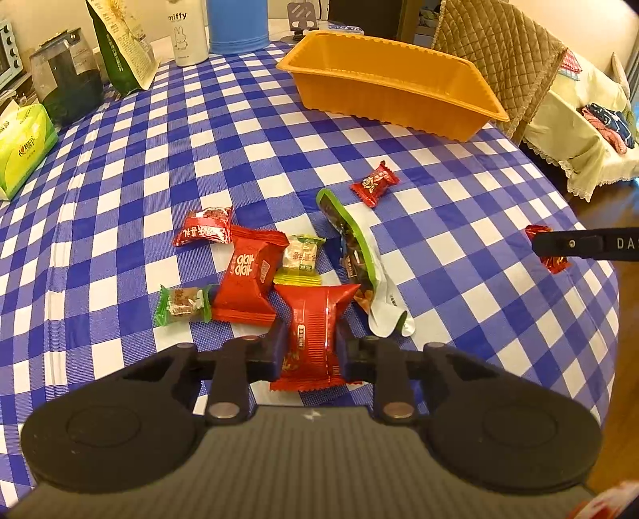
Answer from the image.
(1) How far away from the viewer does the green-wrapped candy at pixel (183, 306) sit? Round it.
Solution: 18 centimetres
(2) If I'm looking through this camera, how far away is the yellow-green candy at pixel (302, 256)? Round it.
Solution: 21 centimetres
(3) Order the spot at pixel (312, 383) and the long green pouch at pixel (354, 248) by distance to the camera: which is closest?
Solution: the spot at pixel (312, 383)
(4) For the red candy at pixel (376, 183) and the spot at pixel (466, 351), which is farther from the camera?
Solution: the red candy at pixel (376, 183)
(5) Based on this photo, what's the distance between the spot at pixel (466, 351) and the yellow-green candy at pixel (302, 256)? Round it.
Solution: 14 centimetres
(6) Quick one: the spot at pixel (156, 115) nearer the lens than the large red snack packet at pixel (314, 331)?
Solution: no
